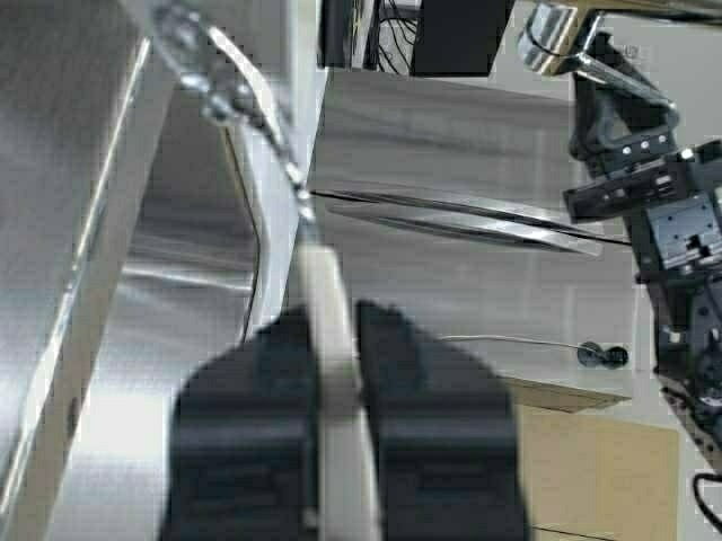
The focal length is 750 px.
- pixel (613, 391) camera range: 4.8 feet.
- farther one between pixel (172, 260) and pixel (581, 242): Pixel (581, 242).
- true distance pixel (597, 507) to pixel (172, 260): 4.2 feet.
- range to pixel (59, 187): 0.9 feet.
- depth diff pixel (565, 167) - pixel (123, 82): 4.4 feet.
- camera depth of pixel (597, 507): 5.2 feet.
